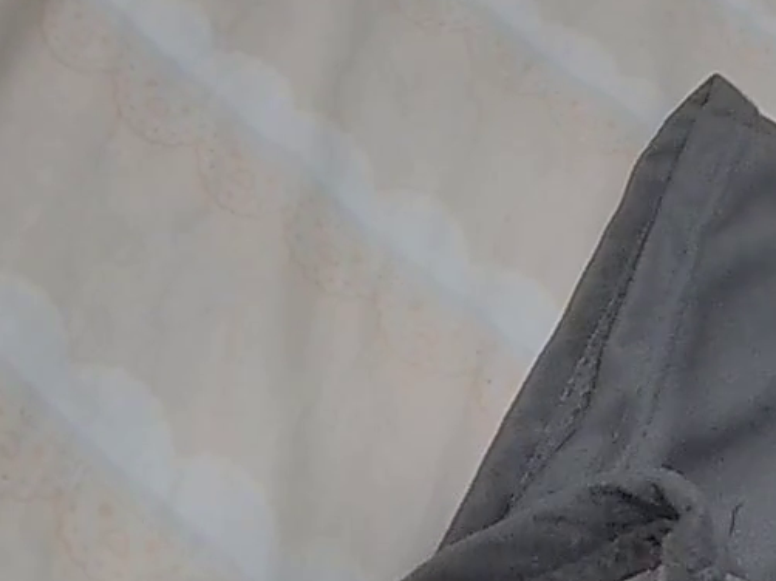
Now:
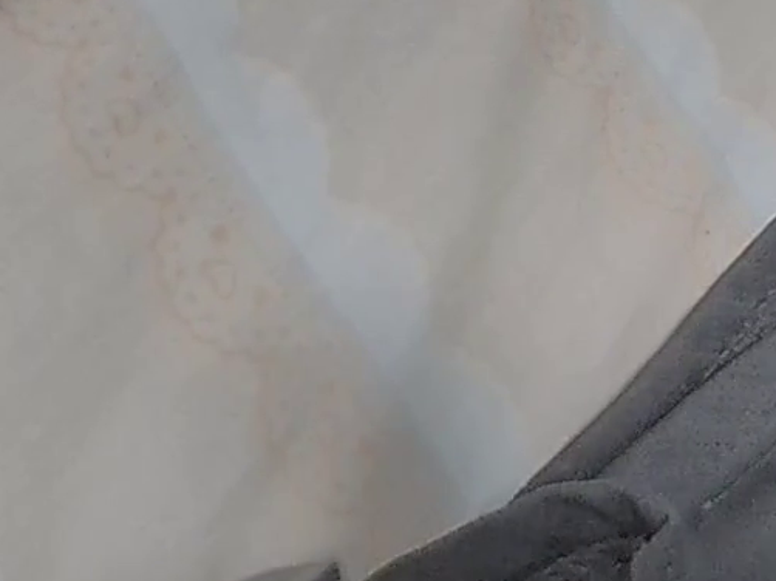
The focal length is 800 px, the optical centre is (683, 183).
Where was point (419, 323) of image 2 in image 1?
[273, 531]
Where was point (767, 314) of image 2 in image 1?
[553, 433]
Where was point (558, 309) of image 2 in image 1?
[379, 485]
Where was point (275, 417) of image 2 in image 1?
out of view
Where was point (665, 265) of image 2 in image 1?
[457, 421]
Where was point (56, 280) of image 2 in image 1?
out of view
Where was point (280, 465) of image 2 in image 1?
out of view
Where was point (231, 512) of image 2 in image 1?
out of view
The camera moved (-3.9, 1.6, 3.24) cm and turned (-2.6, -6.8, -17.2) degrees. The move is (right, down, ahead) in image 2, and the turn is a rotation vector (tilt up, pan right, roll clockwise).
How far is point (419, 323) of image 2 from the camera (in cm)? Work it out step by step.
In image 1: (273, 531)
Lens distortion: too large to triangulate
Estimated depth ≈ 12.2 cm
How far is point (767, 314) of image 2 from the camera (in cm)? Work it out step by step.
In image 1: (553, 433)
Lens distortion: too large to triangulate
Estimated depth ≈ 15.0 cm
